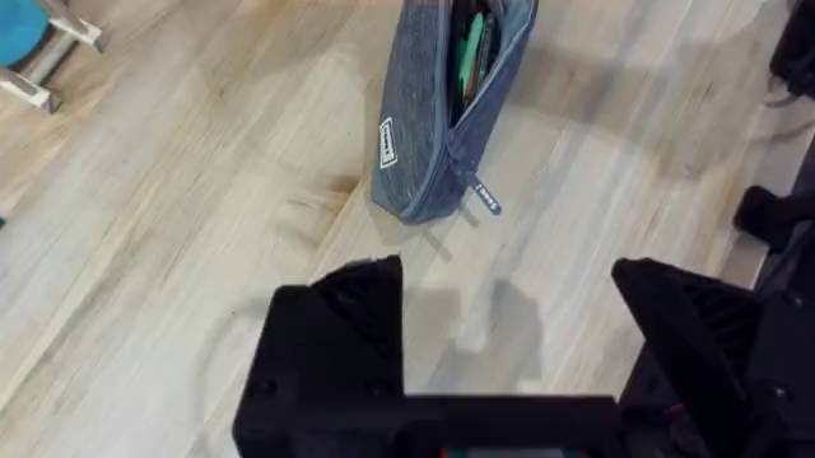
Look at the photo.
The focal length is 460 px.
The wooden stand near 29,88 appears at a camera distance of 38.0 cm.
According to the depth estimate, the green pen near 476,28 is 40.9 cm from the camera.
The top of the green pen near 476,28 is 3.8 cm above the table.
